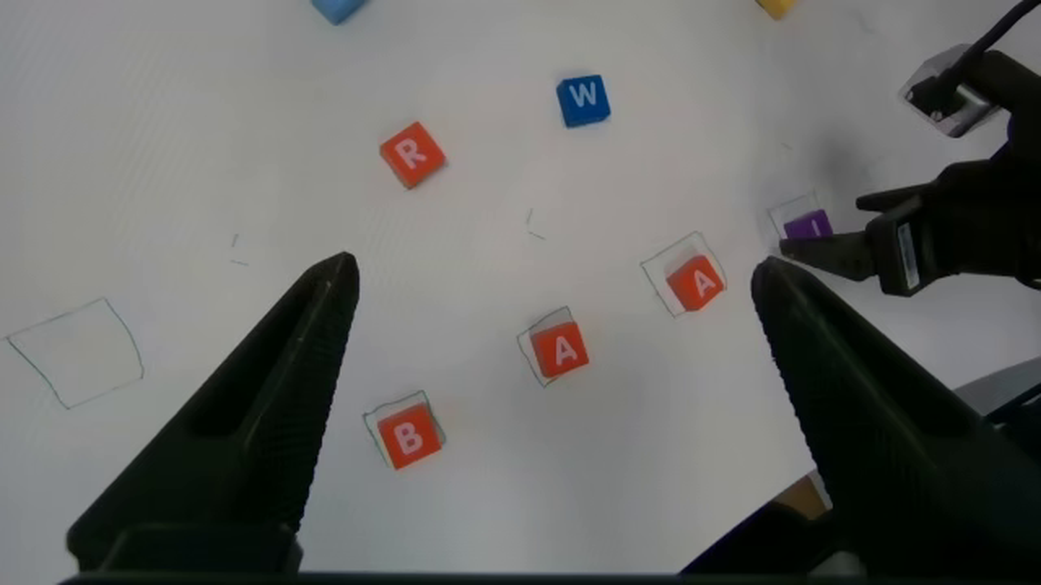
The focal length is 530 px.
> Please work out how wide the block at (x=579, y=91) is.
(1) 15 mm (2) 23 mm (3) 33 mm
(3)
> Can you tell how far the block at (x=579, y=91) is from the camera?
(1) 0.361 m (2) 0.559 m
(1)
